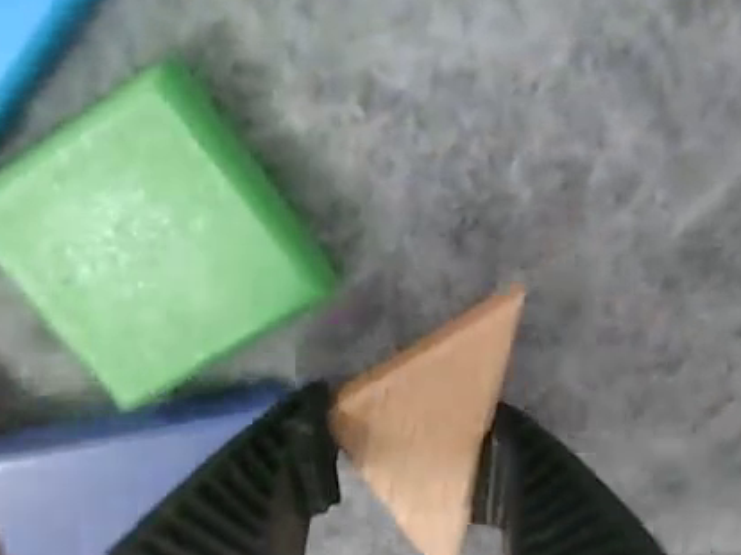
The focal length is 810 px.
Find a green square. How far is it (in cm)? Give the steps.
Location: (144, 231)
Endpoints: (62, 130), (221, 353)
Size in the image = √((221 − 62)² + (353 − 130)²) = 274 px
True size ≈ 3.5 cm
Depth = focal length × true size / size in the image = 810 × 3.5 / 274 = 10.3 cm
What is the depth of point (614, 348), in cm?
12.1
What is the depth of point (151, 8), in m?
0.103
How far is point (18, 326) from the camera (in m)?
0.121
